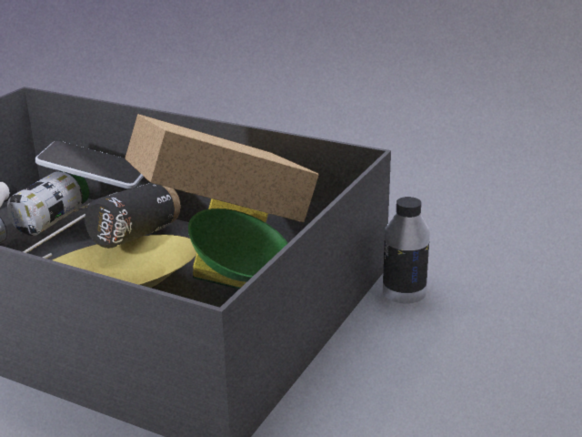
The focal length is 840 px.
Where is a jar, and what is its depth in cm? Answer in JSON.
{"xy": [46, 202], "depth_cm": 113.3}
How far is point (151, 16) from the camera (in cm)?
238.2
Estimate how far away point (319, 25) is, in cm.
226.0
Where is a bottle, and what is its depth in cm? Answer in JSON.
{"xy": [406, 253], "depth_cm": 101.3}
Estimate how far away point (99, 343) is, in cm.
82.4
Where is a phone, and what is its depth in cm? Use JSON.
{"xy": [89, 164], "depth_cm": 117.4}
